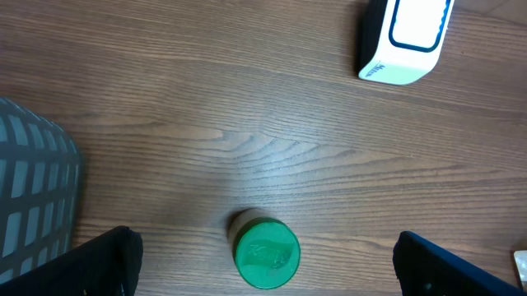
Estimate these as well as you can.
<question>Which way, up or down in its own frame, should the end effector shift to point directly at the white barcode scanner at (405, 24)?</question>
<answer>The gripper should go up.</answer>
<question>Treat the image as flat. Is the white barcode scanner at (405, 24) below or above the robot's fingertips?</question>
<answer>In the image, the white barcode scanner at (405, 24) is above the robot's fingertips.</answer>
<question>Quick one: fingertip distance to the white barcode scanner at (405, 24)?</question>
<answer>That's about 34.4 cm.</answer>
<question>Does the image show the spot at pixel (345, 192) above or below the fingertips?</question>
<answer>In the image, the spot at pixel (345, 192) is above the fingertips.</answer>
